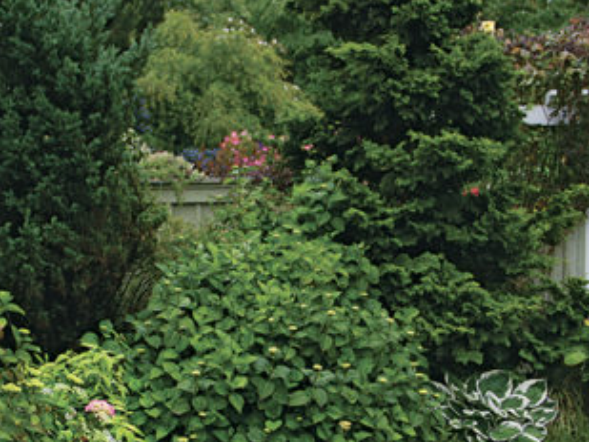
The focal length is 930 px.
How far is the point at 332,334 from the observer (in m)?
4.64

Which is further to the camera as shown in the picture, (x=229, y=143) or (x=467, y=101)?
(x=229, y=143)

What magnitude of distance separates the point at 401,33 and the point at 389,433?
9.27 feet

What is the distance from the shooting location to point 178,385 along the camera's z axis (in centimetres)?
430

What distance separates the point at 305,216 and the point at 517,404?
1680 millimetres

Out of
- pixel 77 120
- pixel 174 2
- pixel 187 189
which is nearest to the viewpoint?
pixel 77 120

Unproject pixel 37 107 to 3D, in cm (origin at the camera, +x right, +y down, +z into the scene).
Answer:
(-136, -60, 485)

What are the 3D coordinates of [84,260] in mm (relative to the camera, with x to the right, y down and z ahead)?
(-1136, 211, 4946)

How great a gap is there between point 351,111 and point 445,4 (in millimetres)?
859

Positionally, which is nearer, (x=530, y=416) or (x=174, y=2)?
(x=530, y=416)

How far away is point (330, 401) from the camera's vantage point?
14.2ft

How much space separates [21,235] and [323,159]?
2.23 m

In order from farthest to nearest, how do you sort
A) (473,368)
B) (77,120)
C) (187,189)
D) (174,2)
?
(174,2)
(187,189)
(473,368)
(77,120)

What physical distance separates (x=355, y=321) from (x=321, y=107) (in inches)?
74.0

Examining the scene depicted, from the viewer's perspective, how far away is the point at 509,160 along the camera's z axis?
26.5 ft

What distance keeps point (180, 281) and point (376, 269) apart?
1.17 metres

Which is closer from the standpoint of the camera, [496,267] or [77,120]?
[77,120]

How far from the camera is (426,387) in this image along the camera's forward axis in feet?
16.2

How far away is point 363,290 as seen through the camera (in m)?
5.13

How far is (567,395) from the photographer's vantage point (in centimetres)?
612

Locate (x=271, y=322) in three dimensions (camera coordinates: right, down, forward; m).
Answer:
(-0.11, 0.50, 4.53)

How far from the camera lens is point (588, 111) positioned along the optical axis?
801 cm

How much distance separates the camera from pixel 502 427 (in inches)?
208
